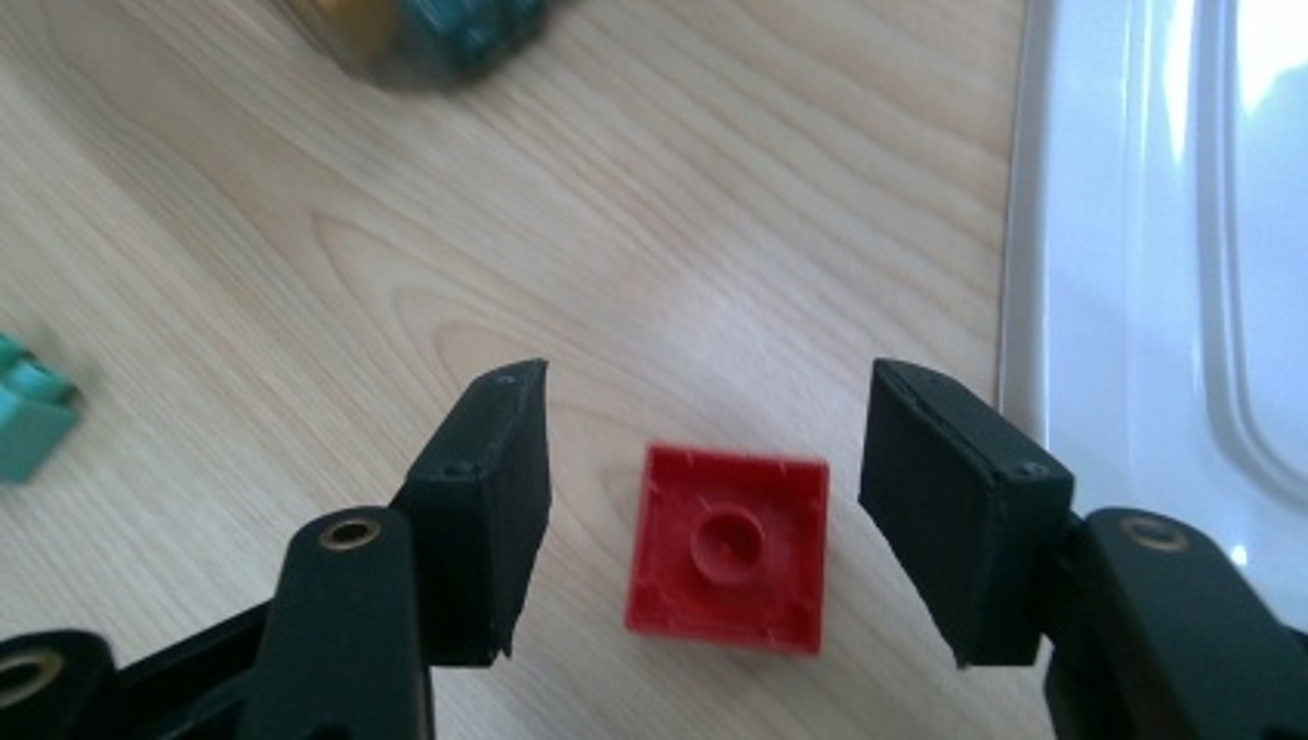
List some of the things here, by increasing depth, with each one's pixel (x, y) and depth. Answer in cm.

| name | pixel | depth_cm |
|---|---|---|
| red square block | [729, 547] | 12.0 |
| white plastic tray | [1155, 312] | 13.3 |

